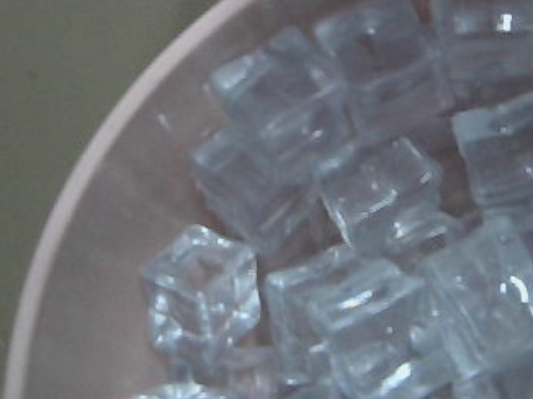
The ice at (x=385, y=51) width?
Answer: ~2.1cm
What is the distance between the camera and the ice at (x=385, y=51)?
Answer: ~15.9cm
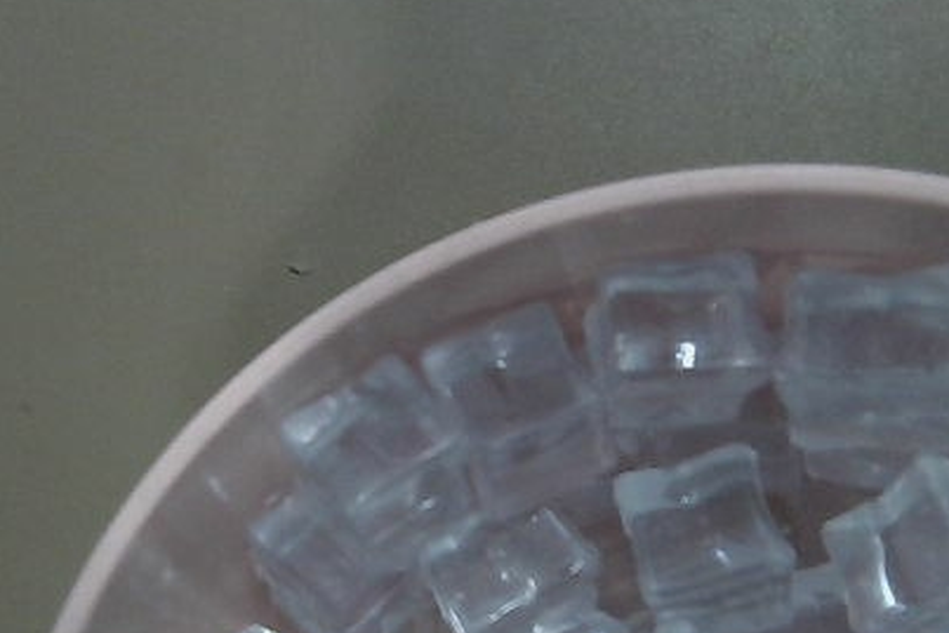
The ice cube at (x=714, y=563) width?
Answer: ~2.2cm
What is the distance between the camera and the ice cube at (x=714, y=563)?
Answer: ~17.1cm
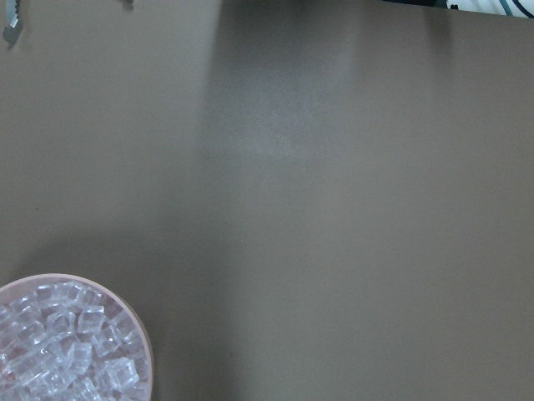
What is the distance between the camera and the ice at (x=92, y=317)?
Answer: ~39.9cm
